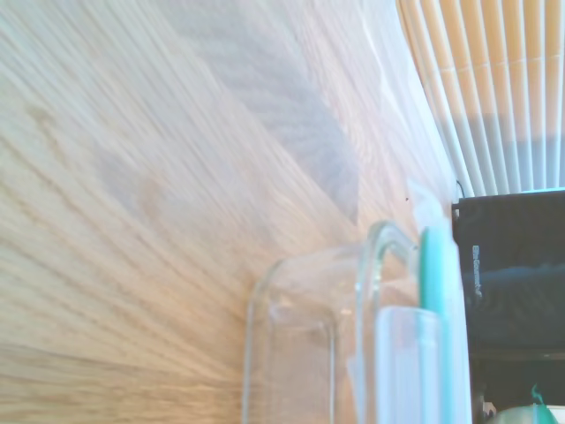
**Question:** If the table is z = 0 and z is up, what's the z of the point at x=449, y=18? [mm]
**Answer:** 35 mm

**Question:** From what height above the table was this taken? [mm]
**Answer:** 95 mm

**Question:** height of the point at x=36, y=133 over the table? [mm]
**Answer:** 0 mm

